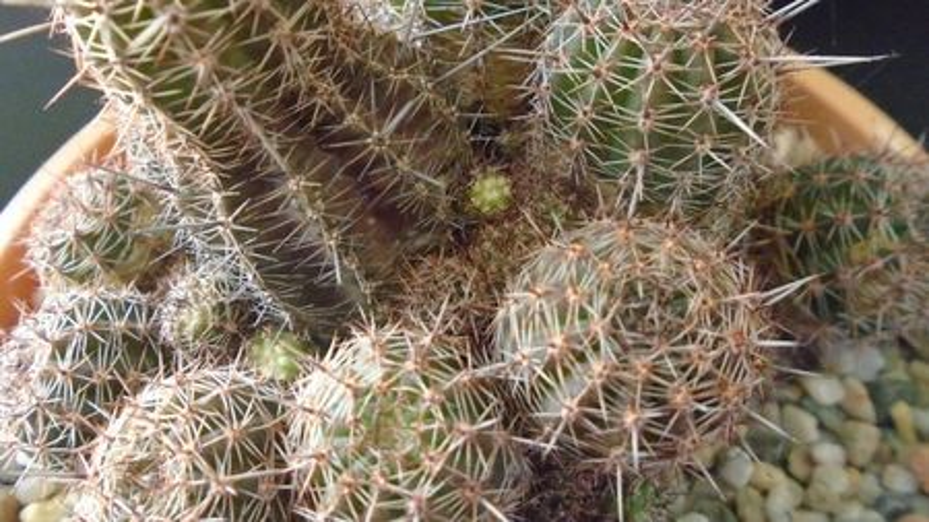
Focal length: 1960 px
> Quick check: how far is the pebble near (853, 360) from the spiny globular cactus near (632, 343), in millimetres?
around 63 millimetres
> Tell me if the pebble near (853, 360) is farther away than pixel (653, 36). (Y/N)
Y
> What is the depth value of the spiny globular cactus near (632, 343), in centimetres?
around 21.8 centimetres
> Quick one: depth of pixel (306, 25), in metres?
around 0.211 metres
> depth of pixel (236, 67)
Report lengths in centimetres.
around 20.5 centimetres
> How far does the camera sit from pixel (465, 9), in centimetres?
around 24.2 centimetres
